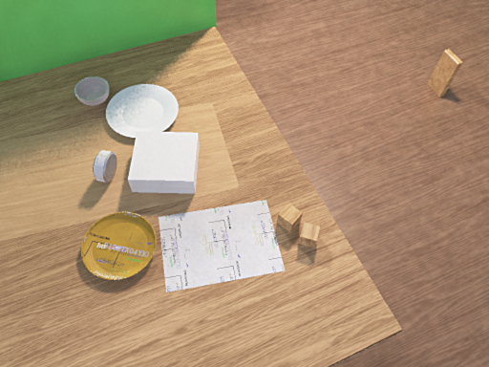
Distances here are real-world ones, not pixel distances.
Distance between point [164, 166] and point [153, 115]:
253 millimeters
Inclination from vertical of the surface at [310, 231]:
90°
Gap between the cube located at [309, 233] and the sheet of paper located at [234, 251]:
52 millimeters
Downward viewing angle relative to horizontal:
57°
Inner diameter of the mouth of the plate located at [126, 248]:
182 millimeters
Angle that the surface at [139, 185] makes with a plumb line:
0°
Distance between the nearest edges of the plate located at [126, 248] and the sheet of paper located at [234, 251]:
19 millimeters
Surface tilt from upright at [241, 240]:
90°
